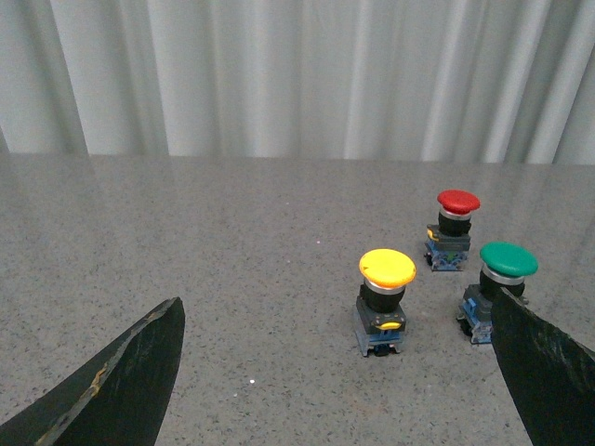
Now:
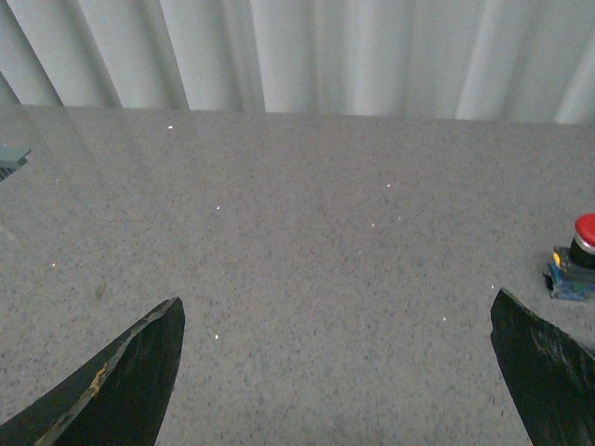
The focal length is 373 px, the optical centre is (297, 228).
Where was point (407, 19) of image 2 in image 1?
[295, 71]
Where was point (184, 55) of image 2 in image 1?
[85, 95]
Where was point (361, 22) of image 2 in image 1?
[256, 72]
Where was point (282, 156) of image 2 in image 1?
[185, 185]
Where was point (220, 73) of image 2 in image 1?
[123, 116]
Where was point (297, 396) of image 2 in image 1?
[197, 374]
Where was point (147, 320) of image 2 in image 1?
on the gripper
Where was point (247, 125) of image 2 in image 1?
[150, 163]
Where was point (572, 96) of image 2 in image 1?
[429, 138]
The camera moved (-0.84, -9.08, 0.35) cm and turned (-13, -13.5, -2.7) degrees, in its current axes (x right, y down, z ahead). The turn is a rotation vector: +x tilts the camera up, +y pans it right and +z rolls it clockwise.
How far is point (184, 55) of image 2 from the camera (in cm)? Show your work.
In image 1: (85, 95)
Lens distortion: small
Corrected for the turn = (85, 95) rotated by (13, 13.5, 2.7) degrees = (181, 1)
Disparity in y = 1 − 55 = -54 px
Pixels from centre = 1 − 228 = -227 px
Depth = (focal length × move down − pixels from centre × move ahead) ÷ disparity = (373 × (-9.08) − (-227) × 0.35) ÷ (-54) = (-3386.84 − (-79.45)) ÷ (-54) = -3307.39 ÷ (-54) = 61.2 cm
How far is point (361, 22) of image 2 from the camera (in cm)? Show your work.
In image 1: (256, 72)
Lens distortion: small
Corrected for the turn = (256, 72) rotated by (13, 13.5, 2.7) degrees = (356, -41)
Disparity in y = -41 − 22 = -63 px
Pixels from centre = -41 − 228 = -269 px
Depth = (focal length × move down − pixels from centre × move ahead) ÷ disparity = (373 × (-9.08) − (-269) × 0.35) ÷ (-63) = (-3386.84 − (-94.15)) ÷ (-63) = -3292.69 ÷ (-63) = 52.3 cm
